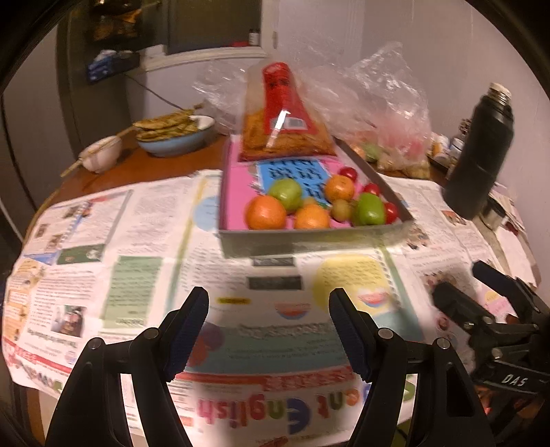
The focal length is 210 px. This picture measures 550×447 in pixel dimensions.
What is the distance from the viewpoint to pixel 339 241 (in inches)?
8.31

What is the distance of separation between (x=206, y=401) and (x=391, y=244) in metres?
0.26

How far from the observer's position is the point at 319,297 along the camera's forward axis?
0.615 ft

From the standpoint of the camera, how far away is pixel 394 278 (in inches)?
8.02

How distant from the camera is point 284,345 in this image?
0.507ft

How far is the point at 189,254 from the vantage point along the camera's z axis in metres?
0.21

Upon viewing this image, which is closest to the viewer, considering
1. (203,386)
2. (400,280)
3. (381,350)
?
(381,350)

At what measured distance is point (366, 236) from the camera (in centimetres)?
21.1

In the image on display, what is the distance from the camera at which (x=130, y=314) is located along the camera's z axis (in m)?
0.16

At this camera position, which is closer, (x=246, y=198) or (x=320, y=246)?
(x=320, y=246)

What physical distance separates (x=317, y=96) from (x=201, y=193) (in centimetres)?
27.4

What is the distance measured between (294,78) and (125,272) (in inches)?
17.34

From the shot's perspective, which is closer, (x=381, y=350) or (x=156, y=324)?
(x=381, y=350)

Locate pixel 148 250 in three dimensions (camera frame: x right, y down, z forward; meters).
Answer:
(-0.141, 0.017, 0.214)

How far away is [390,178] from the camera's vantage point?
14.18 inches

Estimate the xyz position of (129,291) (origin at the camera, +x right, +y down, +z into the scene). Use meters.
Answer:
(-0.143, 0.057, 0.174)

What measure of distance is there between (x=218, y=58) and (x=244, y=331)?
137.3 cm
